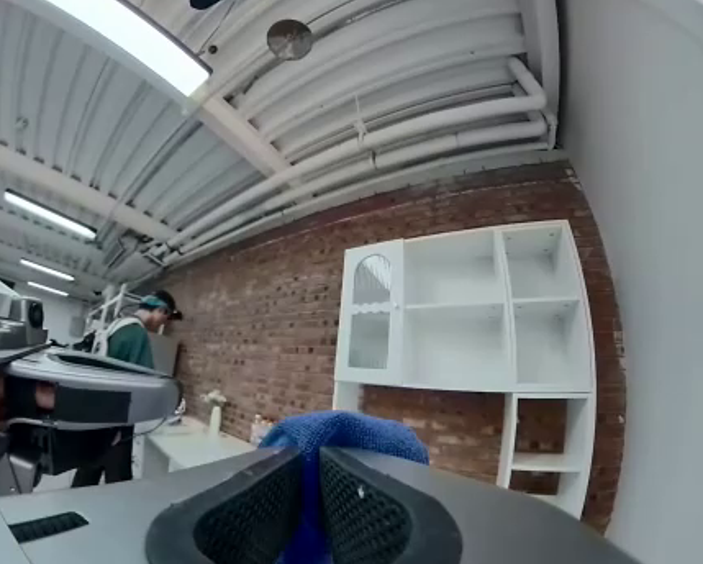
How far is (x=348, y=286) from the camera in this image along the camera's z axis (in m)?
1.17

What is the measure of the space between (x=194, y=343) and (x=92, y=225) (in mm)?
2615

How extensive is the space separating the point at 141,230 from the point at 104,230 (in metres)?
1.16

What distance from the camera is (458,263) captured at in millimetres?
1229

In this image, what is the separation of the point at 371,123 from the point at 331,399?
69.99 inches

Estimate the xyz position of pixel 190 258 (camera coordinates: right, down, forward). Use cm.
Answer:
(-204.1, -37.3, 280.5)

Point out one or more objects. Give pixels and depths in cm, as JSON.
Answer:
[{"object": "cloth", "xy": [322, 440], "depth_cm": 9.3}]

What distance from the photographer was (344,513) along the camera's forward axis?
0.223 ft

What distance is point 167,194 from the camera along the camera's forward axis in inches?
86.47

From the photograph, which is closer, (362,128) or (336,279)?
(362,128)

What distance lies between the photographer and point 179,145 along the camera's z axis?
169.7cm

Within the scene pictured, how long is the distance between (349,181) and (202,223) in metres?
1.39

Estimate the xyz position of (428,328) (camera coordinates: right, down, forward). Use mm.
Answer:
(373, 216, 1170)

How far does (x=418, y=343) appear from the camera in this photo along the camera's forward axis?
116.1cm

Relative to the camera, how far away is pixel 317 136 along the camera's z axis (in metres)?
1.70

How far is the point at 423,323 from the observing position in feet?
3.89

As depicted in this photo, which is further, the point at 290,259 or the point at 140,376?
the point at 290,259

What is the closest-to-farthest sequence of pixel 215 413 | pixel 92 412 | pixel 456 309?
pixel 92 412, pixel 456 309, pixel 215 413
